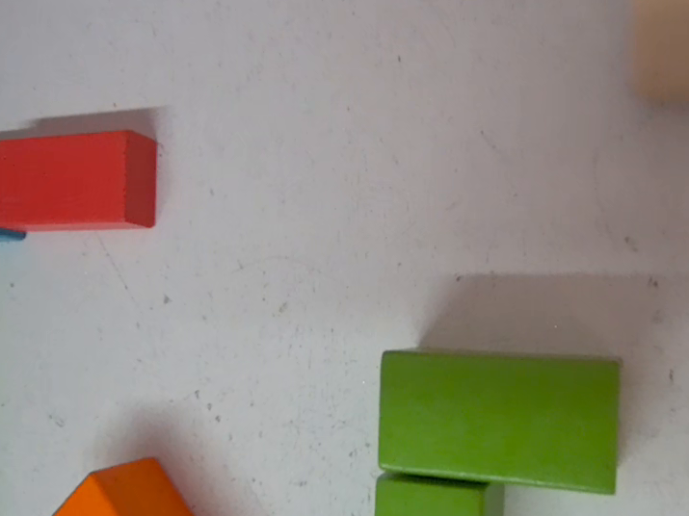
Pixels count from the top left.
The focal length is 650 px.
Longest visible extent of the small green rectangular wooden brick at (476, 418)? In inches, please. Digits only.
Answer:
2.4
